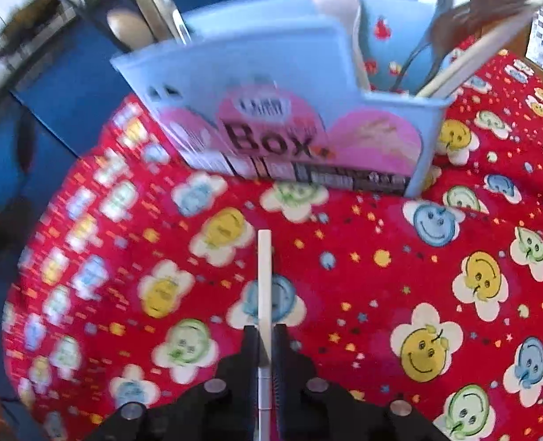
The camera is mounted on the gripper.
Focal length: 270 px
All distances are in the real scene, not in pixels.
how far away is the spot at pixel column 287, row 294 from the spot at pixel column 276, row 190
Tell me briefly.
Approximately 70 millimeters.
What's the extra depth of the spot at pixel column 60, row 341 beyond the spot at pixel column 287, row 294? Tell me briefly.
It's 25 millimeters deeper.
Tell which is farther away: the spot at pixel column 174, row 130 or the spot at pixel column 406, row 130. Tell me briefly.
It's the spot at pixel column 174, row 130.
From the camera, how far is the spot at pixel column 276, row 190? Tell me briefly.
Looks like 180 millimeters.
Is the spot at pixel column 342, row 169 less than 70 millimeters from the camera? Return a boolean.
false
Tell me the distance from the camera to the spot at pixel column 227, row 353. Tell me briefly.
Somewhere near 133 millimeters.
